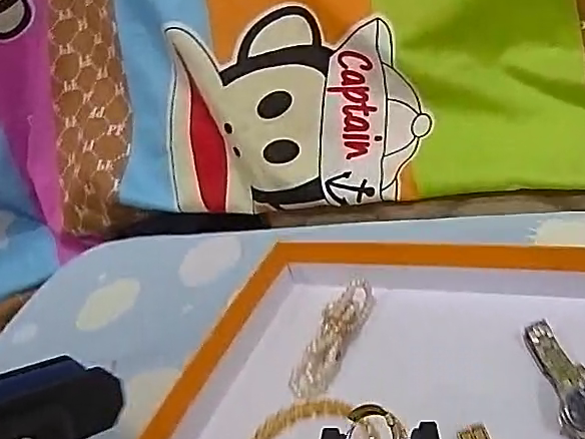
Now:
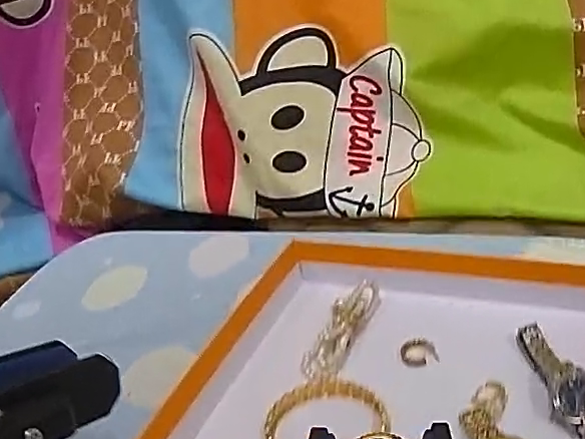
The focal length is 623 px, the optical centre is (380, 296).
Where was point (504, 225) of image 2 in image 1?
[514, 200]
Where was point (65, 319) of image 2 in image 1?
[61, 338]
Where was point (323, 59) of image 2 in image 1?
[306, 38]
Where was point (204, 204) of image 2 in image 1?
[200, 204]
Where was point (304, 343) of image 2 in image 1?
[292, 355]
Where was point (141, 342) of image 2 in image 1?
[131, 362]
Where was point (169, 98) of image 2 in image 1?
[154, 96]
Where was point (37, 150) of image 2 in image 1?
[33, 164]
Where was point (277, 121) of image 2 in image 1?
[264, 110]
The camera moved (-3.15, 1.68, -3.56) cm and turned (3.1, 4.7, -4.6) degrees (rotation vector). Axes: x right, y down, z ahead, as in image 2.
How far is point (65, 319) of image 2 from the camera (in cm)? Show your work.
Match in image 1: (61, 338)
Lens distortion: too large to triangulate
Estimated depth ≈ 40.6 cm
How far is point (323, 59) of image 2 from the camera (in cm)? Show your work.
Match in image 1: (306, 38)
Lens distortion: too large to triangulate
Estimated depth ≈ 49.4 cm
